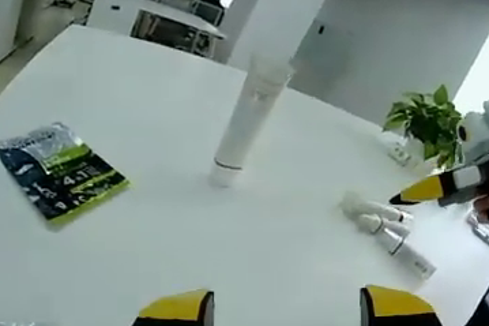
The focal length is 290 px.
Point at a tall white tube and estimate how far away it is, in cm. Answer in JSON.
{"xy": [248, 117], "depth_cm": 36.0}
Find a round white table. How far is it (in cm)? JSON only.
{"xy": [173, 265], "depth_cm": 24.6}
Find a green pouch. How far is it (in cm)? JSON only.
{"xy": [59, 173], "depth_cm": 24.8}
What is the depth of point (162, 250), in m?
0.255
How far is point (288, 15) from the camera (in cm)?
270.6
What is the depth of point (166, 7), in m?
2.587
